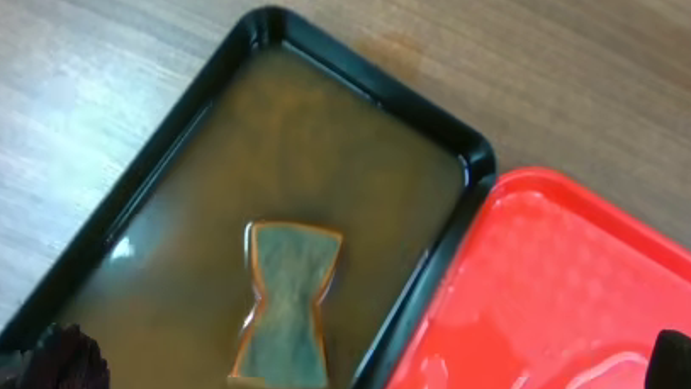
Report the depth value at the spot at (348,194). Tell me briefly.

The spot at (348,194) lies at roughly 36.3 centimetres from the camera.

camera distance: the spot at (184,360) less than the spot at (567,104)? (yes/no)

yes

what's the real distance the spot at (348,194) to the spot at (109,39)
Tell me briefly.

Going straight from the spot at (348,194) to the spot at (109,39) covers 18.8 centimetres.

